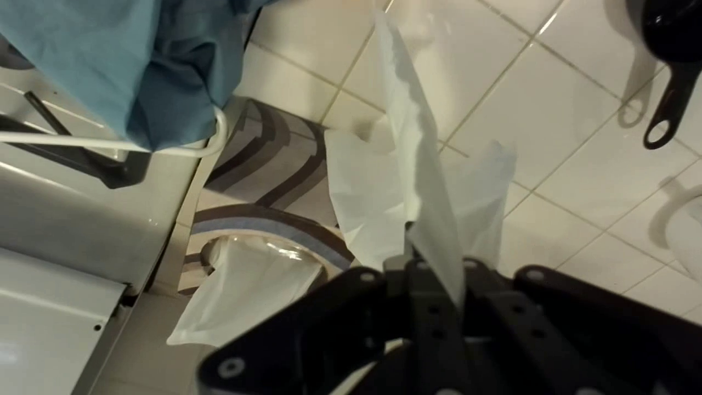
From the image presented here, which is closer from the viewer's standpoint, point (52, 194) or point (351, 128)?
point (351, 128)

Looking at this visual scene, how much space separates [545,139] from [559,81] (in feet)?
0.183

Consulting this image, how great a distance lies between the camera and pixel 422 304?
0.329 feet

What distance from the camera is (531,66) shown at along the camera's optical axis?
0.328 m

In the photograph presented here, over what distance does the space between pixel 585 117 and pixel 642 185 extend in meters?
0.113

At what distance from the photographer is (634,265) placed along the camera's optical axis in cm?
47.7

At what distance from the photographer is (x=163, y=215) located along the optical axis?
1.436 ft

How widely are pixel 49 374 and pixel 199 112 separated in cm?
22.4

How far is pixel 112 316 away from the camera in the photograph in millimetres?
350

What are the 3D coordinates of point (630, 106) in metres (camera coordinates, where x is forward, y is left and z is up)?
(0.350, -0.241, 0.081)

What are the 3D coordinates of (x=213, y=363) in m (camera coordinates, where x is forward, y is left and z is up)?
(0.088, 0.030, -0.036)

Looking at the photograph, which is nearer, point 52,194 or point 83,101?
point 83,101

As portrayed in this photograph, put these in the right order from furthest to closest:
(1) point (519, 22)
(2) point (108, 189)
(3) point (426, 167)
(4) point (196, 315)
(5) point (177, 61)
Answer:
(2) point (108, 189) → (1) point (519, 22) → (5) point (177, 61) → (4) point (196, 315) → (3) point (426, 167)

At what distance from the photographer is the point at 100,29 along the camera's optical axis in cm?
22.5

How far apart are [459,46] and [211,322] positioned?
268mm

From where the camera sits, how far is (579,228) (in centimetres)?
44.1

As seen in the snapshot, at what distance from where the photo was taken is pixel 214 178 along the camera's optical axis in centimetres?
25.7
